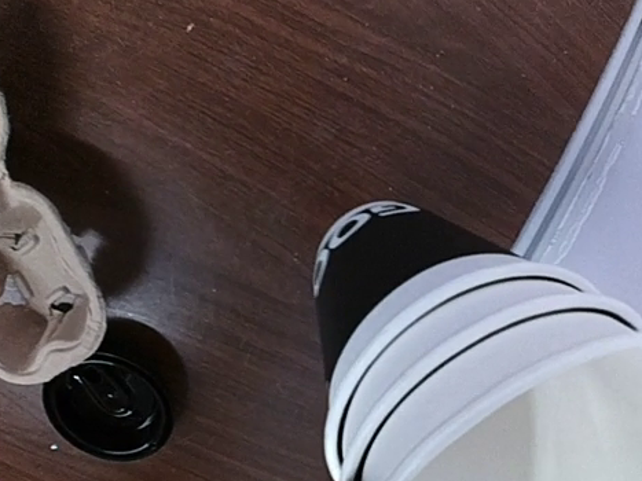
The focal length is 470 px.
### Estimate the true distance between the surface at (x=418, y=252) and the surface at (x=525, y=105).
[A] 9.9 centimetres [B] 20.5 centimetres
[B] 20.5 centimetres

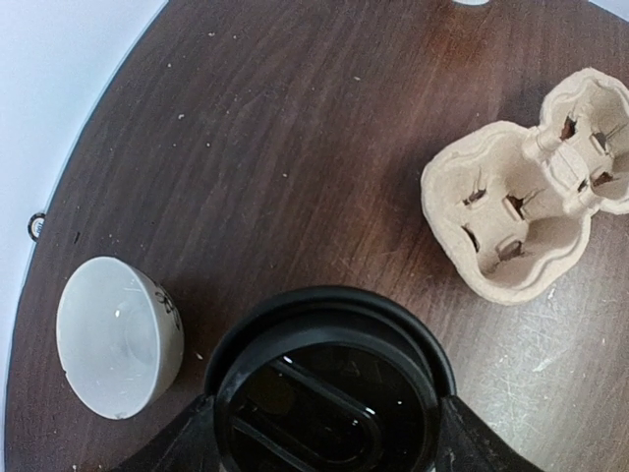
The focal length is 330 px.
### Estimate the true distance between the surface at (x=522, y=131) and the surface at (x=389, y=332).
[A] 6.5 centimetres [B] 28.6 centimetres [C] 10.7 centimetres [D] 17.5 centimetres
[D] 17.5 centimetres

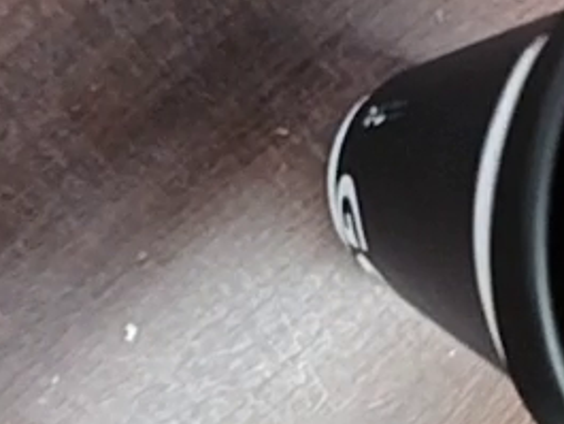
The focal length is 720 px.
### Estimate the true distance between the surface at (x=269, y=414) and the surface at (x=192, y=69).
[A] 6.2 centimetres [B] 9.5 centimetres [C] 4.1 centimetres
[B] 9.5 centimetres

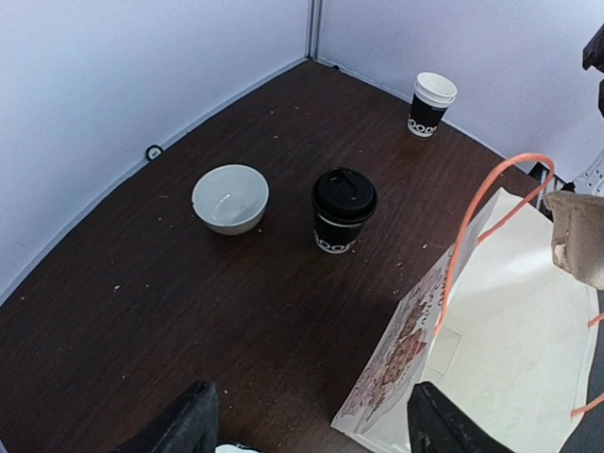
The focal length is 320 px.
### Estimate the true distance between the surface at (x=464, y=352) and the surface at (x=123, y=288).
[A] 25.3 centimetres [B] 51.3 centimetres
[B] 51.3 centimetres

